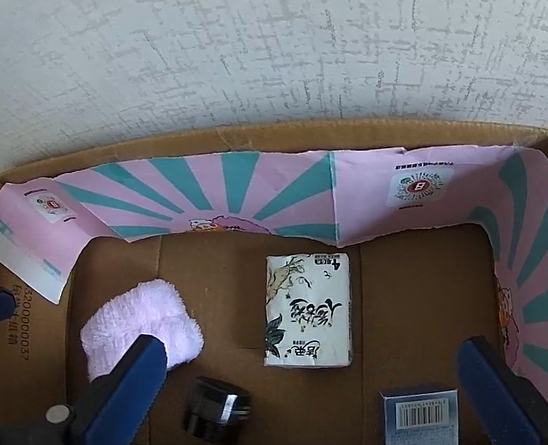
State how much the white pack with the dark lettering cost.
The photo doesn't show what it cost, so I can't tell.
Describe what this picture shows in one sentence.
A gripper's two dark jaws reach over an open cardboard box that holds a fluffy pale pink cloth, a white tissue pack with dark lettering, a shiny black round object and a blue box with a barcode.
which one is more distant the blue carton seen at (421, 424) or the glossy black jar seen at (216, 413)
the glossy black jar
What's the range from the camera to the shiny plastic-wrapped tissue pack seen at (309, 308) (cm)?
approximately 18 centimeters
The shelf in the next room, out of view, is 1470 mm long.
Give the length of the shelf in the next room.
The shelf in the next room is 1470 mm long.
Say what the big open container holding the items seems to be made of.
It seems to be made of brown cardboard.
